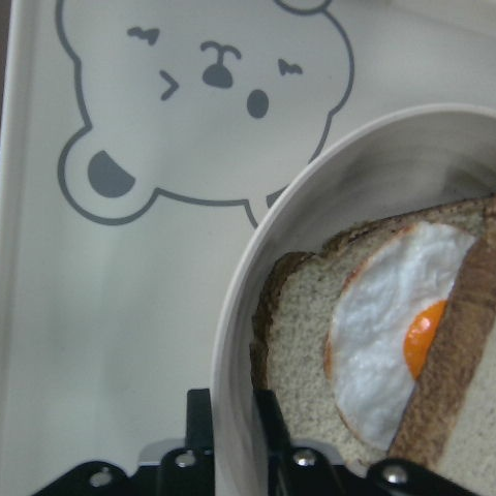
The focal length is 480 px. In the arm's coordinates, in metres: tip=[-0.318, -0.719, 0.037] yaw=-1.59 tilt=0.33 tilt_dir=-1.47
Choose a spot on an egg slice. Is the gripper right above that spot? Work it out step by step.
Egg slice: at (390, 307)
Where the gripper would land: (193, 382)
Offset right in the picture: about 0.063 m
Offset up in the picture: about 0.034 m
Picture right, in the arm's axes = (cos(yaw), sin(yaw)) = (cos(-1.59), sin(-1.59)) = (-0.019, -1.000)
Picture up, in the arm's axes = (-sin(yaw), cos(yaw)) = (1.000, -0.019)
Move = offset right * picture right + offset up * picture up = 0.063 * (-0.019, -1.000) + 0.034 * (1.000, -0.019) = (0.033, -0.064) m
Target = tip + move = (-0.318, -0.719) + (0.033, -0.064) = (-0.285, -0.783) m
Distance to move = sqrt(0.033^2 + (-0.064)^2) = 0.072 m
Lined up (within 0.02 m)? 0.072 >= 0.02, so no
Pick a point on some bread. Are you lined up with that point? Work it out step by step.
Bread: at (300, 295)
Where the gripper would land: (193, 382)
Offset right in the picture: about 0.033 m
Offset up in the picture: about 0.039 m
Picture right, in the arm's axes = (cos(yaw), sin(yaw)) = (cos(-1.59), sin(-1.59)) = (-0.019, -1.000)
Picture up, in the arm's axes = (-sin(yaw), cos(yaw)) = (1.000, -0.019)
Move = offset right * picture right + offset up * picture up = 0.033 * (-0.019, -1.000) + 0.039 * (1.000, -0.019) = (0.038, -0.034) m
Target = tip + move = (-0.318, -0.719) + (0.038, -0.034) = (-0.280, -0.753) m
Distance to move = sqrt(0.038^2 + (-0.034)^2) = 0.051 m
Lined up (within 0.02 m)? 0.051 >= 0.02, so no
